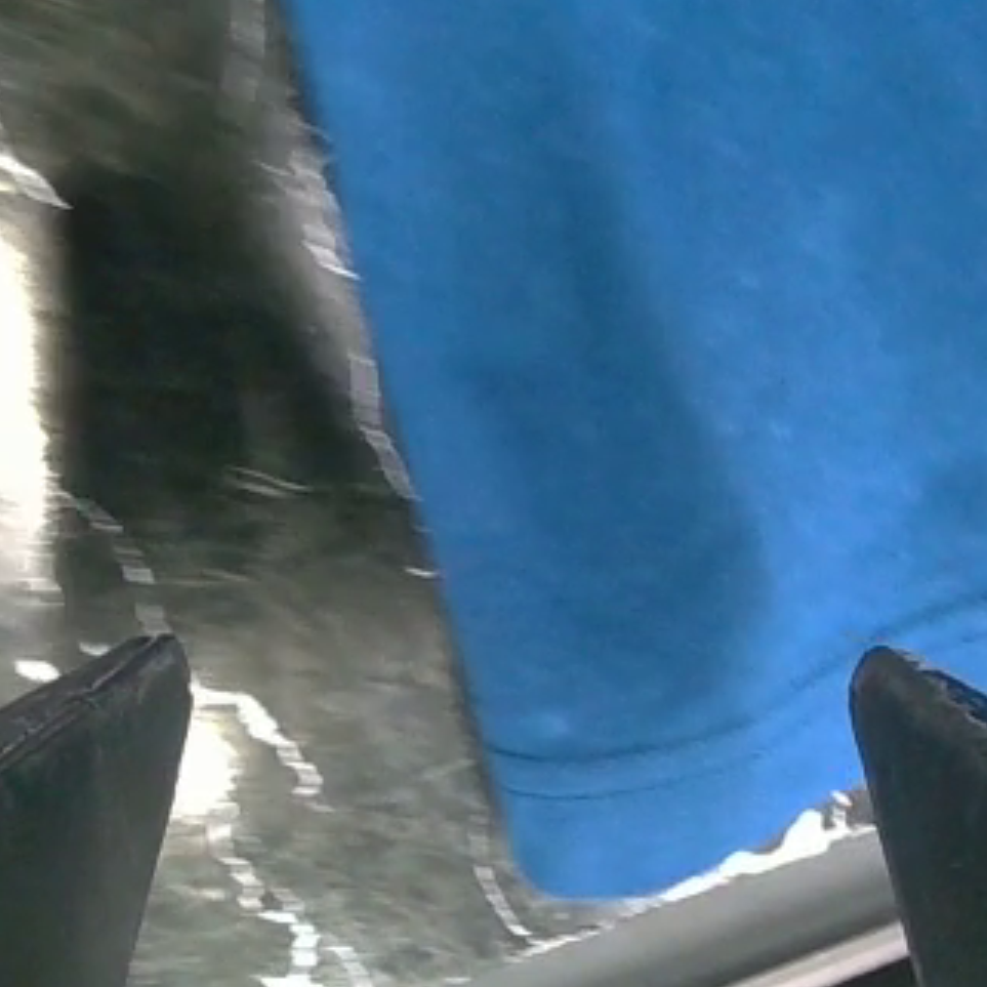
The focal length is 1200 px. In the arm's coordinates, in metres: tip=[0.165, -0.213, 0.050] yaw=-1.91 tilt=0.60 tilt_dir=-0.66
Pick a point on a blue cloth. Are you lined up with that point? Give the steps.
Blue cloth: at (905, 198)
Going straight down, the gripper lands at: (481, 607)
Offset right in the image ≈ 0.062 m
Offset up in the image ≈ 0.058 m
Image right, in the arm's axes = (cos(yaw), sin(yaw)) = (cos(-1.91), sin(-1.91)) = (-0.333, -0.943)
Image up, in the arm's axes = (-sin(yaw), cos(yaw)) = (0.943, -0.333)
Move = offset right × image right + offset up × image up = 0.062 × (-0.333, -0.943) + 0.058 × (0.943, -0.333) = (0.034, -0.078) m
Goal = tip + move = (0.165, -0.213) + (0.034, -0.078) = (0.199, -0.291) m
Distance to move = √(0.034² + (-0.078)²) = 0.085 m
Lined up (within 0.02 m)? 0.085 ≥ 0.02, so no
